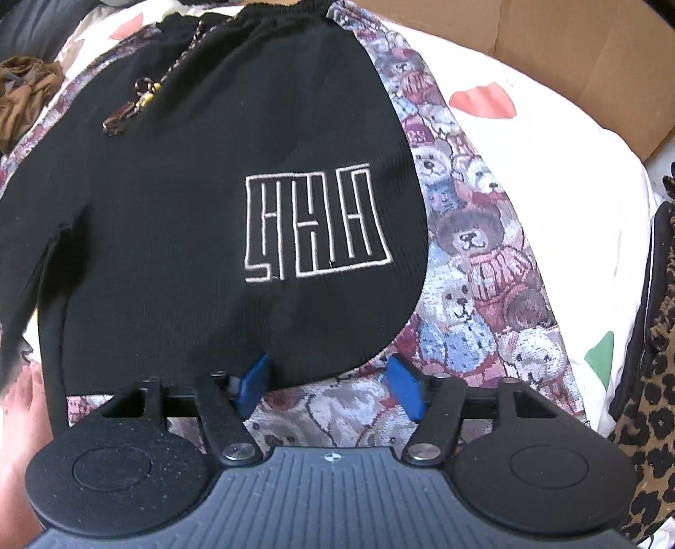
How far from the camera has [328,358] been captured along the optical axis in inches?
6.23

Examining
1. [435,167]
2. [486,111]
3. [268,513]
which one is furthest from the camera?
[486,111]

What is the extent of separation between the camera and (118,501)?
1.32 inches

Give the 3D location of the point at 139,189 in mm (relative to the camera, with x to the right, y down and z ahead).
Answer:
(-150, -74, 199)

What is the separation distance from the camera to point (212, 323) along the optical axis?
16.6cm

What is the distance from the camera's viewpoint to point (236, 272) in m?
0.176

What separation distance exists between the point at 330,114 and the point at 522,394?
0.227 metres

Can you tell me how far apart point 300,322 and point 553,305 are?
0.155 meters

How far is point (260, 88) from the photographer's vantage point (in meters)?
0.234

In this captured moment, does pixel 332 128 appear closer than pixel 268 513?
No

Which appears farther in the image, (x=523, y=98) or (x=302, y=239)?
(x=523, y=98)

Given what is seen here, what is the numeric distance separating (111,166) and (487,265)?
300 mm

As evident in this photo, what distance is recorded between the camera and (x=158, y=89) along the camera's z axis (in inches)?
9.38

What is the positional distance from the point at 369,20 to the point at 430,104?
0.547 ft

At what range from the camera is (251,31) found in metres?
0.266

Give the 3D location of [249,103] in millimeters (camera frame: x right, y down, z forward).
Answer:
(-74, -155, 227)

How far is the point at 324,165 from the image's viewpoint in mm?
202

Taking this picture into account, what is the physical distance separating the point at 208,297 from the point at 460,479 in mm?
160

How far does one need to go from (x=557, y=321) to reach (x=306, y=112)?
23.3cm

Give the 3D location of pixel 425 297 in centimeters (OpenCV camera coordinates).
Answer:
(4.8, 0.6, 16.7)

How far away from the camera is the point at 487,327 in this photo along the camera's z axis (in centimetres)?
15.7

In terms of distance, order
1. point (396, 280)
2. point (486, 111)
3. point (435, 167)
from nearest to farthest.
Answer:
1. point (396, 280)
2. point (435, 167)
3. point (486, 111)
